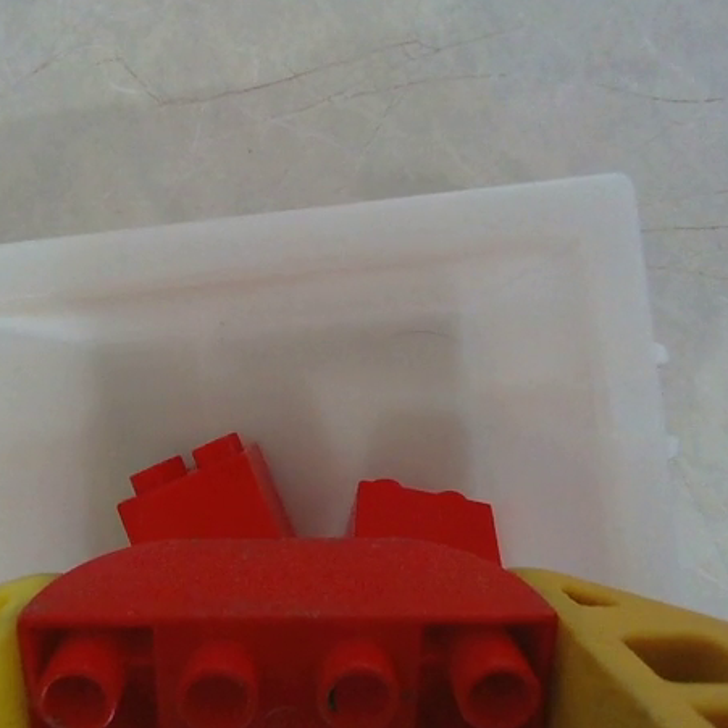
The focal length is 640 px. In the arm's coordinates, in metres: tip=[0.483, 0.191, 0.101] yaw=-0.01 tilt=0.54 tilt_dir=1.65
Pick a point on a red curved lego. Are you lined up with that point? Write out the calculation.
Red curved lego: at (291, 625)
Going straight down, the gripper lands at: (285, 607)
Error right in the picture: about 0.002 m
Error up in the picture: about 0.006 m (measured parallel to the ground, though from here the point appears below the landing spot)
Picture right, in the arm's axes = (cos(yaw), sin(yaw)) = (cos(-0.01), sin(-0.01)) = (1.000, -0.010)
Picture up, in the arm's axes = (-sin(yaw), cos(yaw)) = (0.010, 1.000)
Move = error right * picture right + error up * picture up = 0.002 * (1.000, -0.010) + 0.006 * (0.010, 1.000) = (0.002, 0.006) m
Target = tip + move = (0.483, 0.191) + (0.002, 0.006) = (0.485, 0.197) m
Distance to move = sqrt(0.002^2 + 0.006^2) = 0.006 m
Lined up (within 0.02 m)? 0.006 < 0.02, so yes
